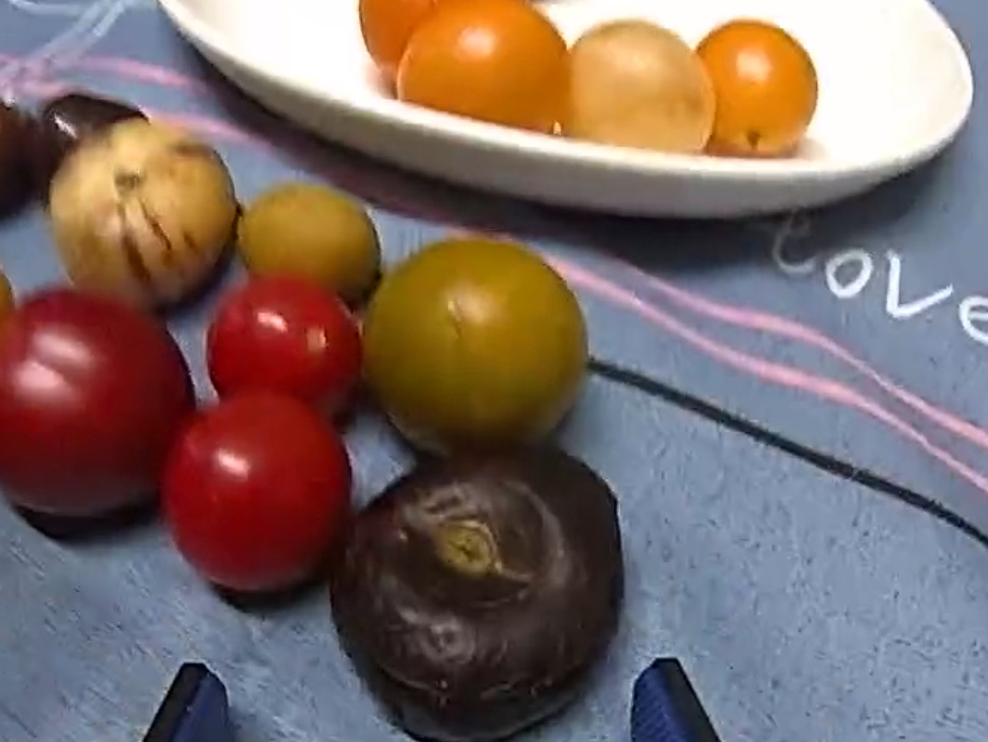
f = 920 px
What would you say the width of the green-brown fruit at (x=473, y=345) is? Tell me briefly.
The green-brown fruit at (x=473, y=345): about 1.5 inches.
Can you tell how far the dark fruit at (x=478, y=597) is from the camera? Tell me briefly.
About 5.0 inches from the camera.
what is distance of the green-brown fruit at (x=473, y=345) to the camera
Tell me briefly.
It's 5.5 inches away.
